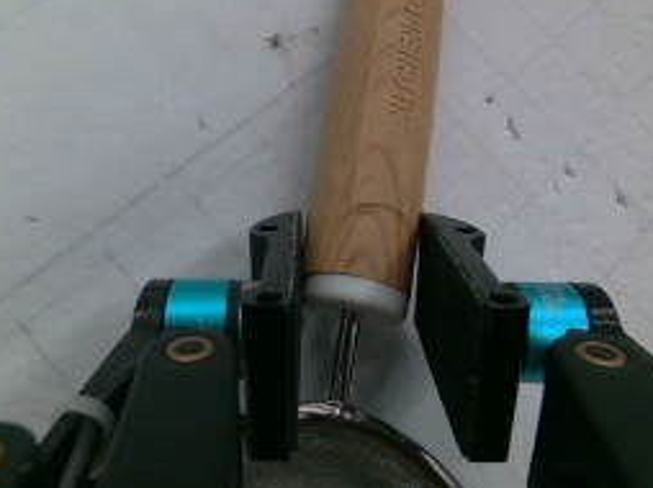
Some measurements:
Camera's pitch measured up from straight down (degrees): 20 deg
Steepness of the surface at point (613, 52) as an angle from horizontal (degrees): 0 deg
